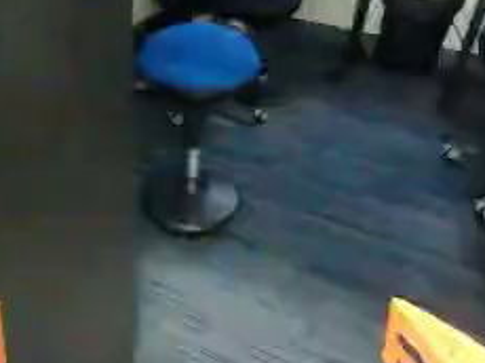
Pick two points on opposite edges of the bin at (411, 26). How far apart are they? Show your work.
Physical size ≈ 31.7 cm
Edges: (381, 20), (445, 34)
Apparent size = sqrt((445 - 381)^2 + (34 - 20)^2) = 66 px
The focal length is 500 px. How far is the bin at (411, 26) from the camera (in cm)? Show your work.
Distance from the camera = focal length * physical size / apparent size = 500 * 31.7 / 66 = 240.2 cm
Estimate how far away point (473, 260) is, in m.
1.520
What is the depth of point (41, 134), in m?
0.509
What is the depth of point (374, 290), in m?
1.413
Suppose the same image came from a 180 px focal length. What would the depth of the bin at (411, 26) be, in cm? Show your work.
Distance from the camera = focal length * physical size / apparent size = 180 * 31.7 / 66 = 86.5 cm
